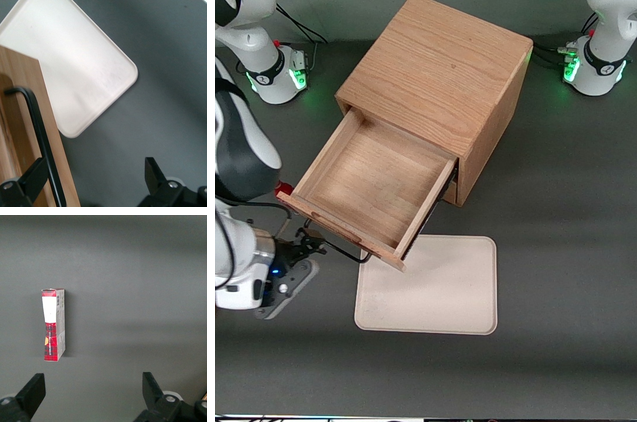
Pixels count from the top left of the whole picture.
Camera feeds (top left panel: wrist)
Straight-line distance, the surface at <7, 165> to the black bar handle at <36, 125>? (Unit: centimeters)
5.0 cm

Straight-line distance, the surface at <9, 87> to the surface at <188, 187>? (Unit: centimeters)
45.9 cm

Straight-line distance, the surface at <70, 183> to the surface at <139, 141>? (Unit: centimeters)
23.9 cm

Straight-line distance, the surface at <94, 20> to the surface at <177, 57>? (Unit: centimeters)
23.0 cm

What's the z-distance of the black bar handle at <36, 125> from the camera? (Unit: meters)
0.197 m

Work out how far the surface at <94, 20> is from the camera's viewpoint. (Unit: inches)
16.8 in

